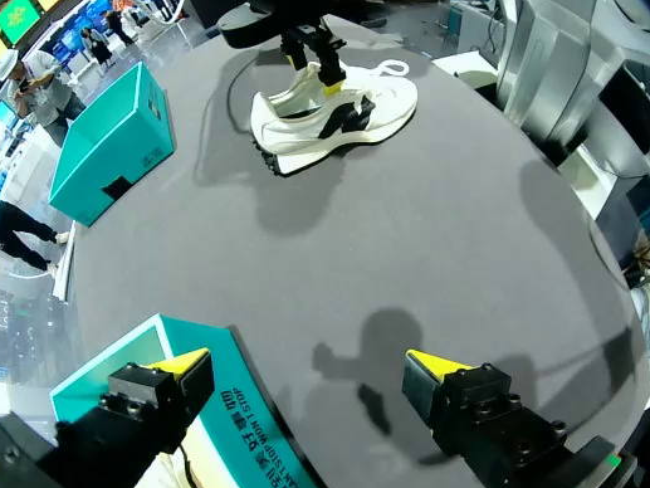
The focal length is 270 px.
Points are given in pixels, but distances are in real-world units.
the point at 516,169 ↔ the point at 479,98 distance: 0.187 meters
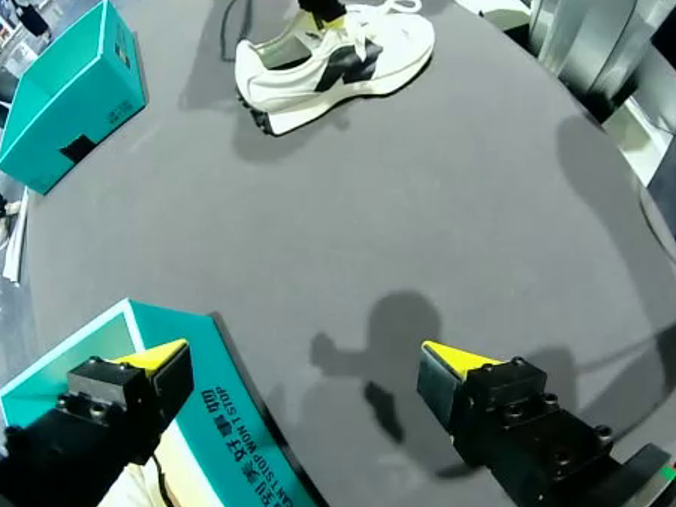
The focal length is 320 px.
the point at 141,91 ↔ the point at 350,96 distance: 0.380 meters
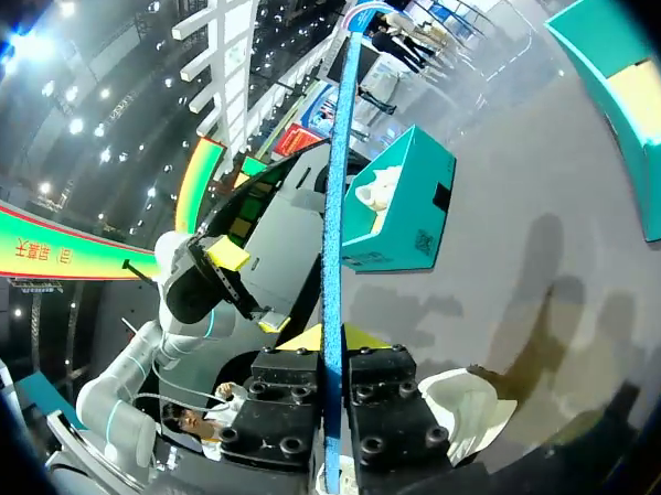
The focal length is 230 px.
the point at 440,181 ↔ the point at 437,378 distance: 0.417 meters
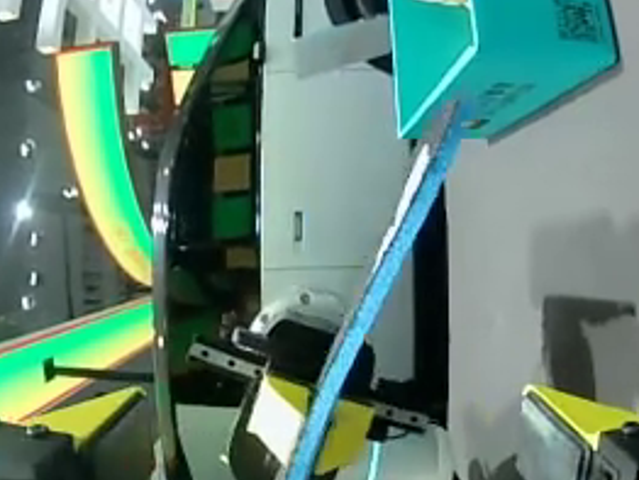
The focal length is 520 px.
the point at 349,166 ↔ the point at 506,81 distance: 2.261 meters
